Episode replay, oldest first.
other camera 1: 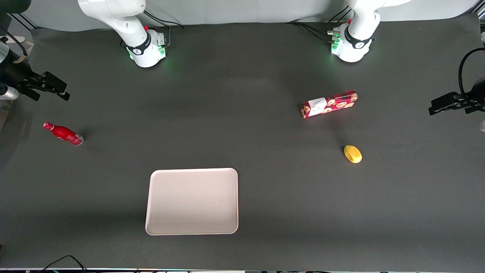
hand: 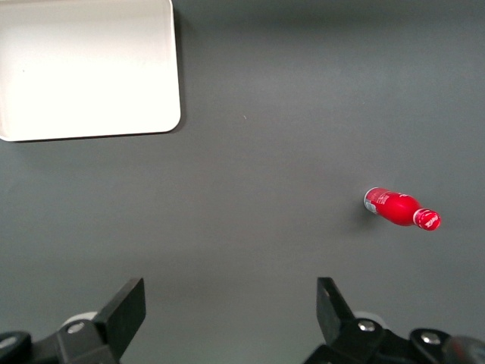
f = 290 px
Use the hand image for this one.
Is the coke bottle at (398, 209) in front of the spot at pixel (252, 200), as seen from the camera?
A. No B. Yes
B
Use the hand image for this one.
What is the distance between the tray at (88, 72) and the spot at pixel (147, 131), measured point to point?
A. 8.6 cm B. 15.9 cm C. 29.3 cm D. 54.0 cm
B
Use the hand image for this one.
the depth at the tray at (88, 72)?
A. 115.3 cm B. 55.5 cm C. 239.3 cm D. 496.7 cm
B
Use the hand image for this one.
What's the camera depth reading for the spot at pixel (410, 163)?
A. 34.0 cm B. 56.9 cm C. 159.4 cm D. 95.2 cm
B
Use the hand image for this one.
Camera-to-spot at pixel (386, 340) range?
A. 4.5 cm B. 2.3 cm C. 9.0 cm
C
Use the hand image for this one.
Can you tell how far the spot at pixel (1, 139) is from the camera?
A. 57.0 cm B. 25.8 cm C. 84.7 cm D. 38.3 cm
A
